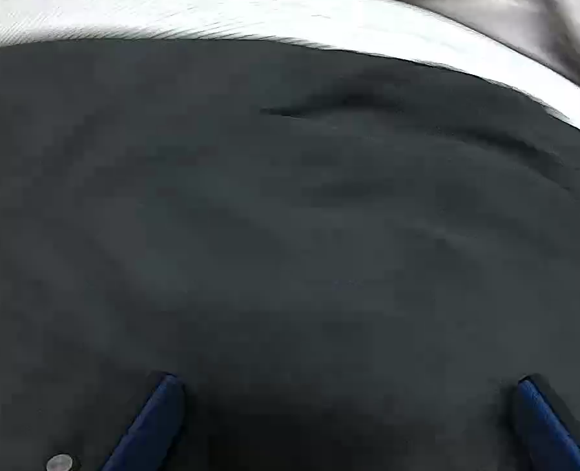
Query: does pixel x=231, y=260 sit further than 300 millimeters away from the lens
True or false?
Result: false
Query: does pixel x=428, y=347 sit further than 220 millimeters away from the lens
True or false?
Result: false
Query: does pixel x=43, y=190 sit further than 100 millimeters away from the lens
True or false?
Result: true
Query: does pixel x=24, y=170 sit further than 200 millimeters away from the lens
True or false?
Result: false
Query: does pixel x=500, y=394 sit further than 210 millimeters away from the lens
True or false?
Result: false
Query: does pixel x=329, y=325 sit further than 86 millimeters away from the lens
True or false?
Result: true
